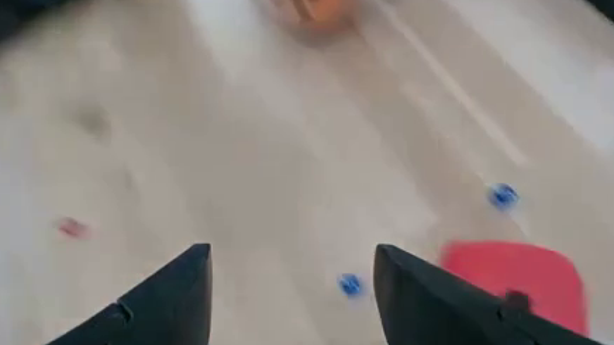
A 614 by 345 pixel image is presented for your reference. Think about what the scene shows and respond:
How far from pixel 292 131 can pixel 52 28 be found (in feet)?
1.185

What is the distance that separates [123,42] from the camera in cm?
53.7

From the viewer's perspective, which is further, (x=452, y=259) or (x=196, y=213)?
(x=196, y=213)

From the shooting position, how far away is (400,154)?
438mm

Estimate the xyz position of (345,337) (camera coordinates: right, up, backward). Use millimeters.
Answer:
(31, -137, -381)

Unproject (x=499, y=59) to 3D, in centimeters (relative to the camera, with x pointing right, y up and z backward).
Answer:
(18.2, 10.8, -46.3)

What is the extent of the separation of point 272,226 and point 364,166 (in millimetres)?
102

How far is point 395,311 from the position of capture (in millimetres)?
96

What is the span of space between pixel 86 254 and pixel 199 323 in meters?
0.406

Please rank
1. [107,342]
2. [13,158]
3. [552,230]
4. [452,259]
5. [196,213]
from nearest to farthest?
[107,342]
[452,259]
[552,230]
[196,213]
[13,158]

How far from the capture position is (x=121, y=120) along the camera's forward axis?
493 mm

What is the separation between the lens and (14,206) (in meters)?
0.467

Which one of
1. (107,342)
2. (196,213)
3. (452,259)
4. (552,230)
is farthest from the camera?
(196,213)

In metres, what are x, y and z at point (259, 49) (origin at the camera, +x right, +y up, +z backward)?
(-0.053, 0.135, -0.505)

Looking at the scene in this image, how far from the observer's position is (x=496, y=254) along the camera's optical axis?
0.317 metres

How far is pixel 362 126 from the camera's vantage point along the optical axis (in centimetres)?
45.4

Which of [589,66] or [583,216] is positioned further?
[589,66]

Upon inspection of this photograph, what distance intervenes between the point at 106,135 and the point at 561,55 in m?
0.464

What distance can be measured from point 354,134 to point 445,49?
0.127 metres

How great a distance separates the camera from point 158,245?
0.430m

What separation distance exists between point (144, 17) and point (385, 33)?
0.290 metres

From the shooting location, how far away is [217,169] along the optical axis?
455mm
